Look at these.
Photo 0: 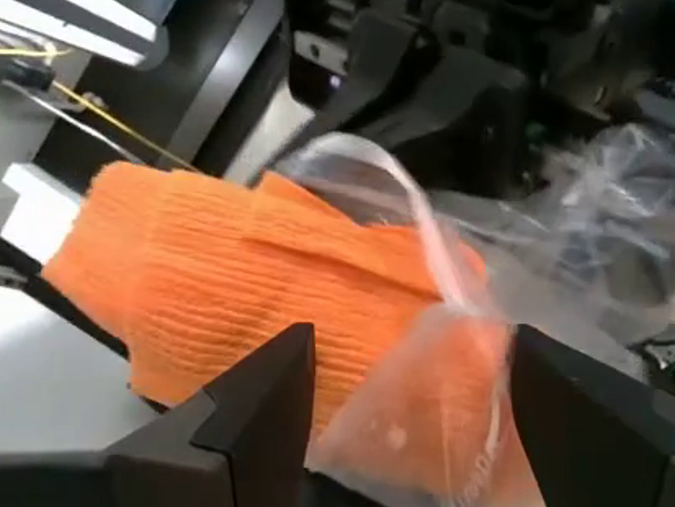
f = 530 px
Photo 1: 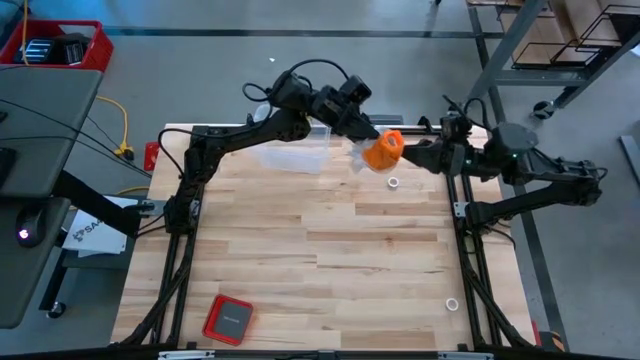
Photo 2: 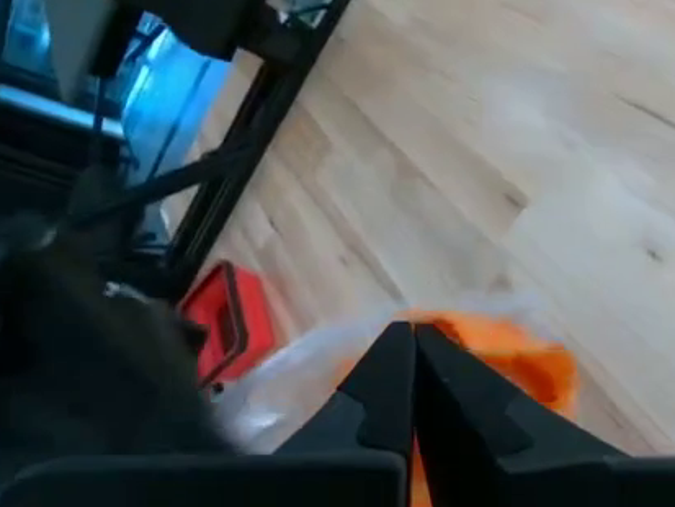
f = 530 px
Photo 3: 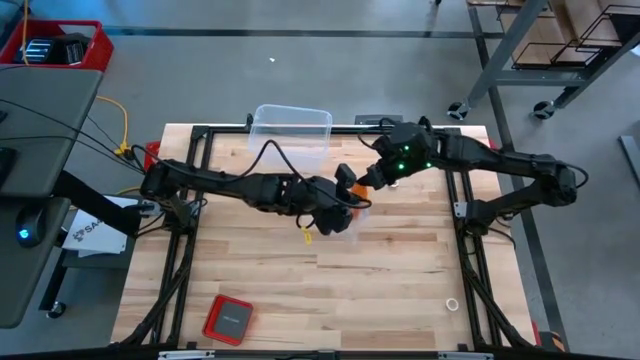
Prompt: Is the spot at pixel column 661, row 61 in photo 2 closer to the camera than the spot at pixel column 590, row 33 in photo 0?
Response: No.

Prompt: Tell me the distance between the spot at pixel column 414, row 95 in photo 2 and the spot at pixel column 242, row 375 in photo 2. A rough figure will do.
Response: 0.4 metres.

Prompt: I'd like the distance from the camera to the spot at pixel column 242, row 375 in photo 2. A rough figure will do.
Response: 0.6 metres.

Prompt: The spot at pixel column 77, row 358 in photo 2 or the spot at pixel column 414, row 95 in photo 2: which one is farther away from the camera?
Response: The spot at pixel column 414, row 95 in photo 2.

